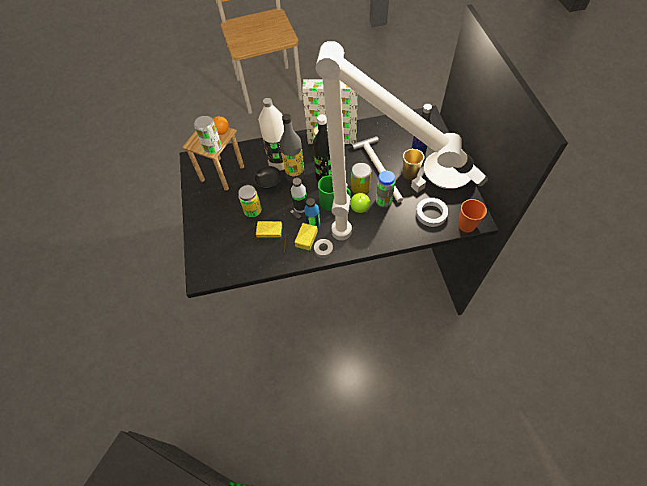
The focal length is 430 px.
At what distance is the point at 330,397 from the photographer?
2.044 meters

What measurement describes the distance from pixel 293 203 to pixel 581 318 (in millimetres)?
1637

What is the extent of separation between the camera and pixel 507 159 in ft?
4.741

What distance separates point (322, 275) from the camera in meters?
2.378

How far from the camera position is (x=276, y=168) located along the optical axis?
1.693 metres

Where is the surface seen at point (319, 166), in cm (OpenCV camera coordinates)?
(-1.3, -28.3, 159.1)

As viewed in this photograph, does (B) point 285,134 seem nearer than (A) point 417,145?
Yes

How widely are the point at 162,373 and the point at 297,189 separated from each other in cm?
126.7

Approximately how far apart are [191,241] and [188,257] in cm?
6.4

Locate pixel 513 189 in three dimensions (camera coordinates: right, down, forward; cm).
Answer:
(63.9, -18.1, 144.3)

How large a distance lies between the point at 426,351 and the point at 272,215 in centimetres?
109.1

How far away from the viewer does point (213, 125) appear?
1439 mm

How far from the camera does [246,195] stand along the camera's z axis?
1511mm

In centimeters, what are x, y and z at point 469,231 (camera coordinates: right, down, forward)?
(51.7, -4.1, 152.1)

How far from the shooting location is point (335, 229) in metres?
1.520

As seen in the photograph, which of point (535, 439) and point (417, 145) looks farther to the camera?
point (535, 439)

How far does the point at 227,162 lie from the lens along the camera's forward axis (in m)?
1.752

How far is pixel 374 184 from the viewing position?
166.0 centimetres

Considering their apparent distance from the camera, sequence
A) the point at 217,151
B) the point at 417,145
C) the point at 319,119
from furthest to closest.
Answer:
the point at 417,145, the point at 217,151, the point at 319,119

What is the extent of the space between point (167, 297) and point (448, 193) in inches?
62.47

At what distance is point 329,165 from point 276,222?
0.286 metres

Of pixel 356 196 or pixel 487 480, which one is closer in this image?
pixel 356 196

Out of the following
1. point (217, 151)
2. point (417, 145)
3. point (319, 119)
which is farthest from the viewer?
point (417, 145)
